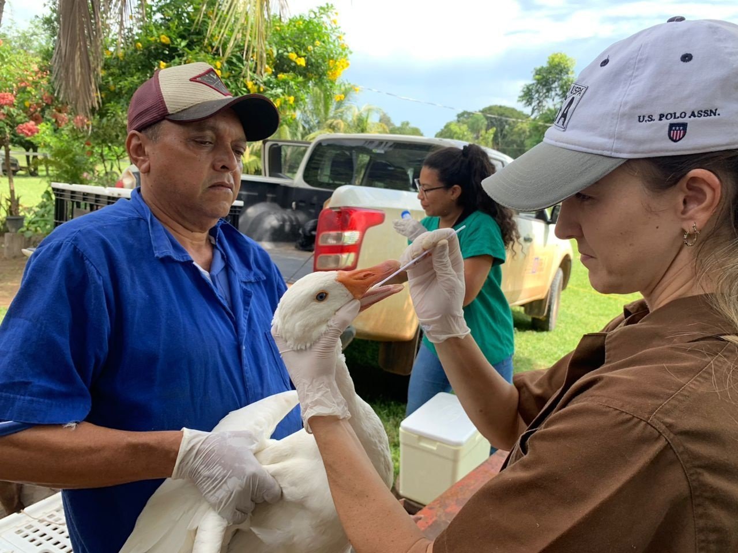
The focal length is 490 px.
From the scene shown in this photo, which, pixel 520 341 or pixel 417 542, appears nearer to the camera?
pixel 417 542

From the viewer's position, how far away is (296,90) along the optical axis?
823cm

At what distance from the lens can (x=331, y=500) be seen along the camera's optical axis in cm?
152

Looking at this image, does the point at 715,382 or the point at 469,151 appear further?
the point at 469,151

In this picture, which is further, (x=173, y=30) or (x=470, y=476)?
(x=173, y=30)

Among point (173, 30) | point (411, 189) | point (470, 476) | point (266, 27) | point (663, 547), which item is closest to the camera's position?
point (663, 547)

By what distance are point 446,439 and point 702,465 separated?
2.37m

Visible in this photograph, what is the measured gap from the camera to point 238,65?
24.2 ft

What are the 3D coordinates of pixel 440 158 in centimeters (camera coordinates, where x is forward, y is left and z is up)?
(342, -50, 83)

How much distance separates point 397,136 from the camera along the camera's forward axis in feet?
18.8

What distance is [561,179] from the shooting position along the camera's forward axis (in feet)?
3.76

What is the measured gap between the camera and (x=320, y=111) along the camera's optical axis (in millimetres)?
20422

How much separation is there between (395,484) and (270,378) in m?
2.41

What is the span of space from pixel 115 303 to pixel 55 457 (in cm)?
43

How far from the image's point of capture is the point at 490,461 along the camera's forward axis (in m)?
2.69

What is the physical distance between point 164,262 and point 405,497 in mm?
2580

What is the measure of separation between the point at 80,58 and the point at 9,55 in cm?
1068

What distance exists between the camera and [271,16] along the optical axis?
4.43 metres

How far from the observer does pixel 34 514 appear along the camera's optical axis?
7.66 ft

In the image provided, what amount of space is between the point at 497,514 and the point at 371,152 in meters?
5.62

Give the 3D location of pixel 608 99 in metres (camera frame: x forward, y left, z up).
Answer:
(1.08, -0.53, 0.39)

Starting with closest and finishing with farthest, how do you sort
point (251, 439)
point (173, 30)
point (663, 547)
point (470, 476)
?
point (663, 547)
point (251, 439)
point (470, 476)
point (173, 30)

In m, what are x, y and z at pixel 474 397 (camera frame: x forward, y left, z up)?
(1.80, -0.39, -0.45)
